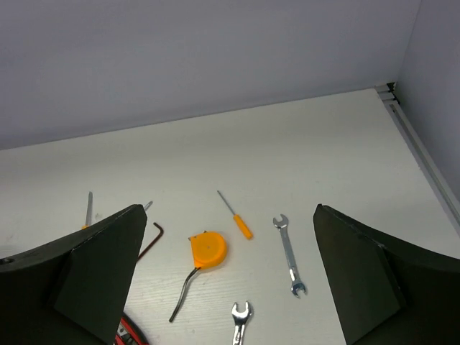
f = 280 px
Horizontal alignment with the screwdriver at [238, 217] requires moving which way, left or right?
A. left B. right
B
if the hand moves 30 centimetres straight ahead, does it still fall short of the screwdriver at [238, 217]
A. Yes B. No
B
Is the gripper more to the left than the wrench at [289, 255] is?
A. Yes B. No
A
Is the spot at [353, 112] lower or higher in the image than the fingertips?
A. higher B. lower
A
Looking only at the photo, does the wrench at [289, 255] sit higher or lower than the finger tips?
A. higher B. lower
B
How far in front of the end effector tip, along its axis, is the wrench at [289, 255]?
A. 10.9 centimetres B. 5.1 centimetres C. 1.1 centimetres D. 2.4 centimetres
A
